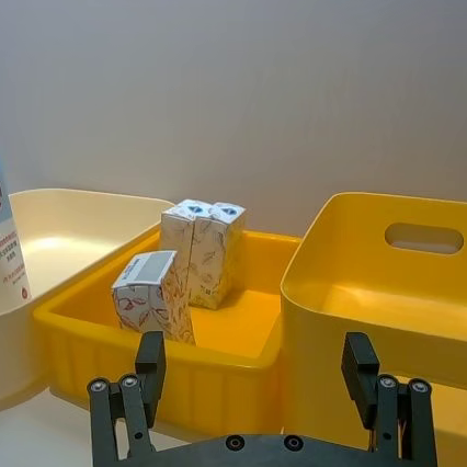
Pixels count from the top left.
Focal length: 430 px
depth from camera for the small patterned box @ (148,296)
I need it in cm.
28.1 cm

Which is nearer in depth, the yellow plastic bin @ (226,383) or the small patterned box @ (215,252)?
the yellow plastic bin

